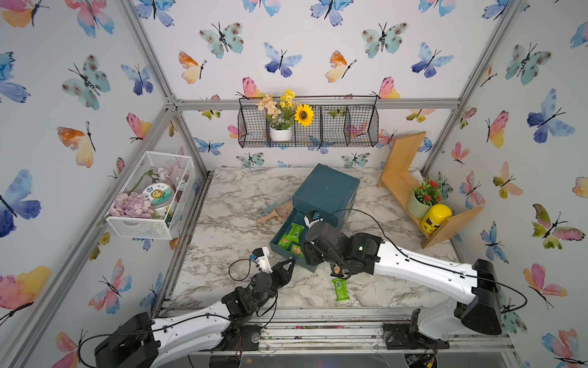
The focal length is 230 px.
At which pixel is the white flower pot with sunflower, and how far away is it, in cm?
(281, 116), 88.1 cm
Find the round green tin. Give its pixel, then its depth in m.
(160, 195), 0.665 m
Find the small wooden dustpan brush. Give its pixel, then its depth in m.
(282, 209), 1.079 m
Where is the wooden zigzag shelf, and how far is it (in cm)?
(398, 183), 108.0 cm
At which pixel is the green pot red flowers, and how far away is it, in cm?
(424, 196), 87.9 cm
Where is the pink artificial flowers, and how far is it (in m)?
(133, 204), 0.606 m
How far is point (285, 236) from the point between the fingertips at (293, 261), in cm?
10.6
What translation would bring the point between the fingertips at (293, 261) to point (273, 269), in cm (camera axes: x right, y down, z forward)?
-5.8, -0.1, -9.3
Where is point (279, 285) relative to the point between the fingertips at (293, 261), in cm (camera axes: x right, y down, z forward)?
-4.0, 4.7, -9.5
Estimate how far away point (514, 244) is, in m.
0.774
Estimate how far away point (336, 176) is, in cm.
90.7
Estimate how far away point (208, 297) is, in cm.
84.0
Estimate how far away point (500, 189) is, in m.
0.778
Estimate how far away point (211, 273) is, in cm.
89.1
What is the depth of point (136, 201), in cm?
61.6
